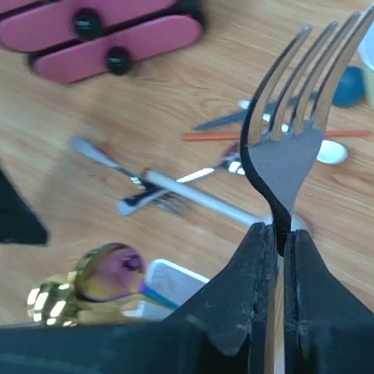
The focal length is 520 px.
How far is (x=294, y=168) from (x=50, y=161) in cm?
48.3

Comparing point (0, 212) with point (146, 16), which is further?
point (146, 16)

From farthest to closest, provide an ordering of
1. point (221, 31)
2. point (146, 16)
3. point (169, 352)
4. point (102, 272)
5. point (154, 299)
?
1. point (221, 31)
2. point (146, 16)
3. point (154, 299)
4. point (102, 272)
5. point (169, 352)

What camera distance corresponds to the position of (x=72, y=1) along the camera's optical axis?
493 millimetres

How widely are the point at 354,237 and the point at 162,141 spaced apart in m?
0.22

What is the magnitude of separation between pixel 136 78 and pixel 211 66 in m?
0.09

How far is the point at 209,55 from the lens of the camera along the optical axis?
1.847ft

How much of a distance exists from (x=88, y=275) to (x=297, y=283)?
0.24m

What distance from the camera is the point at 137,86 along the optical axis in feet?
1.92

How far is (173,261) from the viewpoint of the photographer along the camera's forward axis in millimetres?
506

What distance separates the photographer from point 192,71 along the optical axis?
1.852 feet

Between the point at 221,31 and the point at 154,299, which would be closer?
the point at 154,299

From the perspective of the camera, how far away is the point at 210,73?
0.56 m

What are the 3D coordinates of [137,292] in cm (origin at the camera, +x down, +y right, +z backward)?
(7.0, -3.0, -35.8)

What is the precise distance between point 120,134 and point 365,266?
290 mm

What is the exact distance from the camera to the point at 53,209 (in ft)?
1.88

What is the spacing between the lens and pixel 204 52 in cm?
56.7

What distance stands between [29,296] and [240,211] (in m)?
0.23

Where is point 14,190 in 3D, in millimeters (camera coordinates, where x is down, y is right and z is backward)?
(2, -122, -405)

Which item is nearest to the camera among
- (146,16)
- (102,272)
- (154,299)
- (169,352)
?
(169,352)

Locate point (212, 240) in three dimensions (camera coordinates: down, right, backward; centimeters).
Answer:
(5.1, 2.6, -49.8)

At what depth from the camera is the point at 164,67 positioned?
1.897 ft

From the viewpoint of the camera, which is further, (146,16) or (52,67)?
(52,67)
